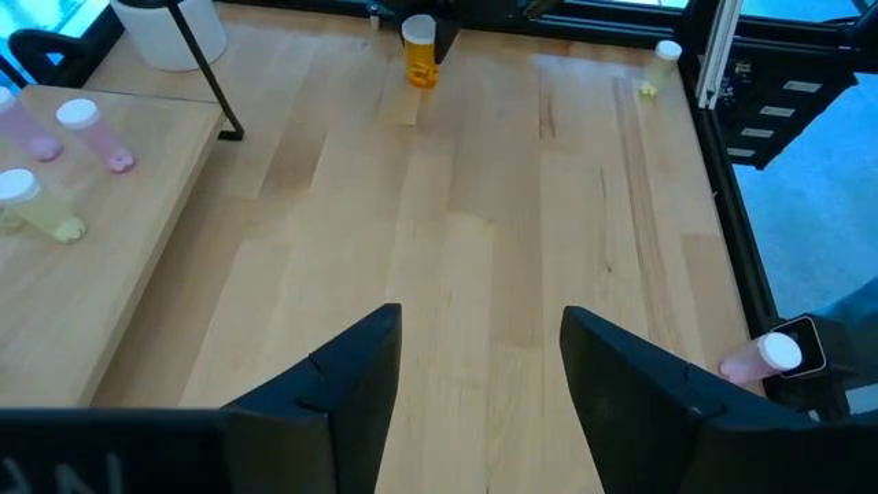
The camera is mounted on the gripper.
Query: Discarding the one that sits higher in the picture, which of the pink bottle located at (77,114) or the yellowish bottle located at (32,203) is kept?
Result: the yellowish bottle
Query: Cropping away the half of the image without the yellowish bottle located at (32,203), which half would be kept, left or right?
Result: left
